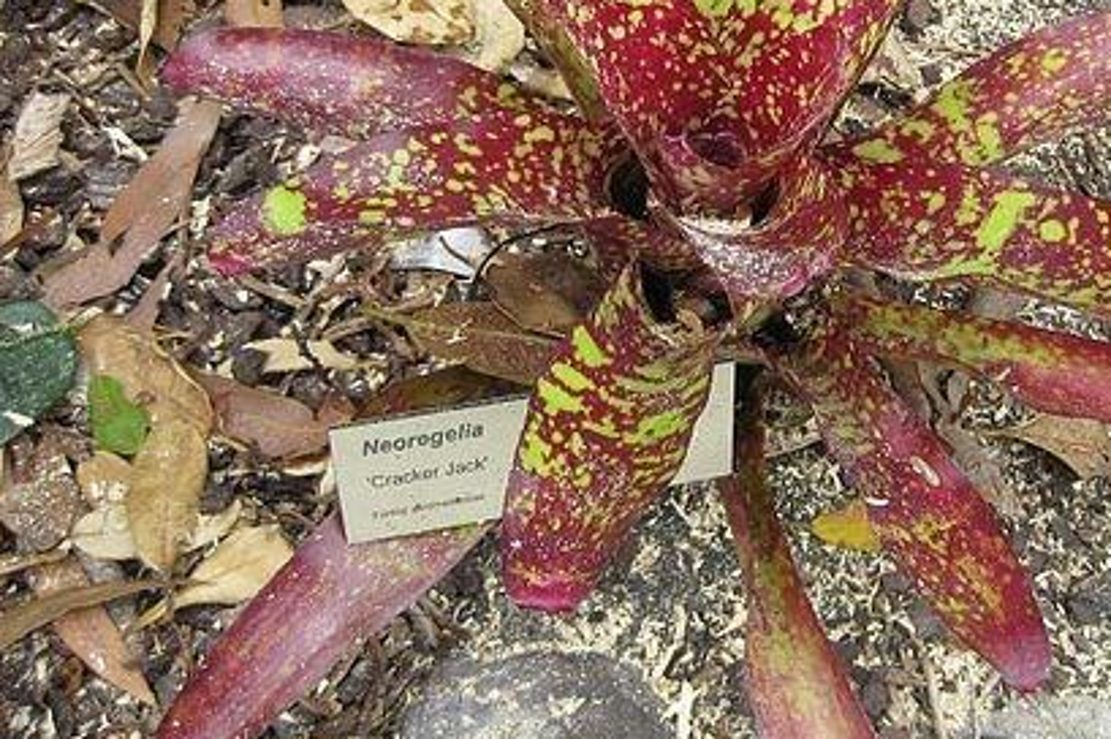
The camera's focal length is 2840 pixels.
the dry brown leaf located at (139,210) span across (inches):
0.6
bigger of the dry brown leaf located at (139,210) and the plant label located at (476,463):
plant label
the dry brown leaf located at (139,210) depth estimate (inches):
29.6
